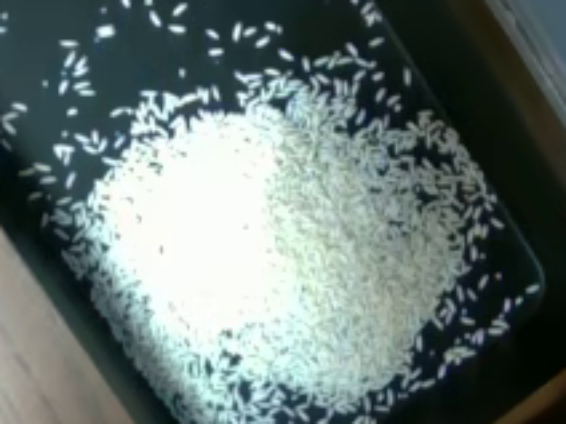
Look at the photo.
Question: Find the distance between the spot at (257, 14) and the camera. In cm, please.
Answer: That's 35.3 centimetres.

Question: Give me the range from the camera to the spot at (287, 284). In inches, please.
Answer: 14.1 inches or so.

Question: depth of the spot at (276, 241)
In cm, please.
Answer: The camera is 35.7 centimetres from the spot at (276, 241).

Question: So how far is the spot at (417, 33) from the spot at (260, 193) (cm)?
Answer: Best guess: 9.4 centimetres.

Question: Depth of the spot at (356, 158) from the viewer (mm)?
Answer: Looks like 363 millimetres.

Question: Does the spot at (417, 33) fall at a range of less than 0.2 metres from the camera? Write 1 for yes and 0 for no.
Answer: 0

